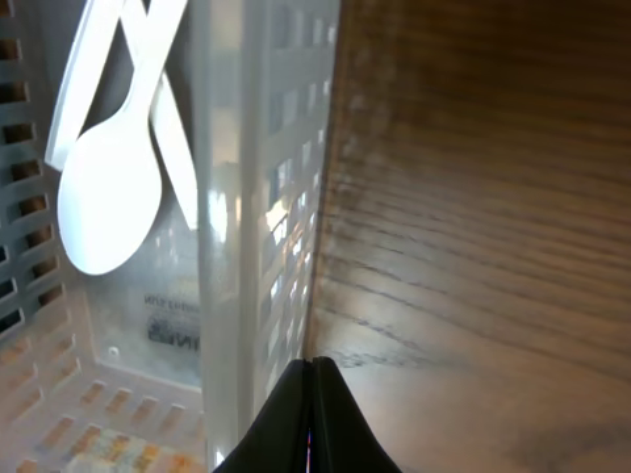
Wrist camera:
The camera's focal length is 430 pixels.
Q: Give me the range from the camera to the spot at column 371, row 297. (in inches) Just the number.
A: 6.2
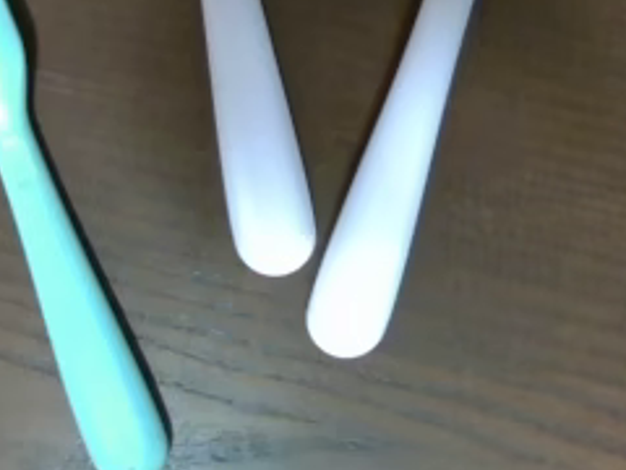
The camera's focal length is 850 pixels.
Q: Give me the range from the camera to the spot at column 262, row 225. (in inches) Just the number.
A: 8.8
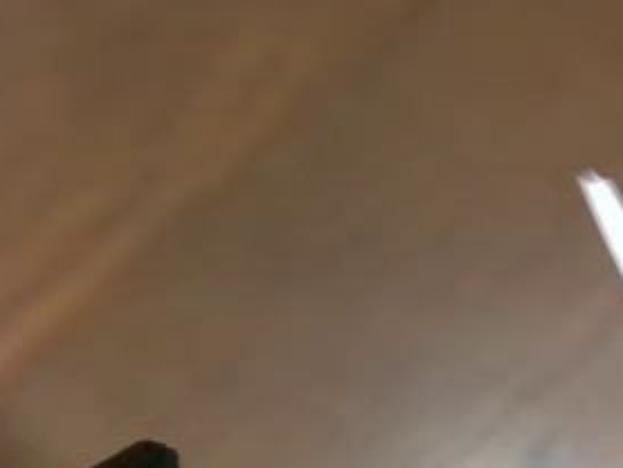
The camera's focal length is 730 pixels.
Q: Give me the range from the camera to the spot at column 97, row 187. (in inches) Just the number.
A: 14.0
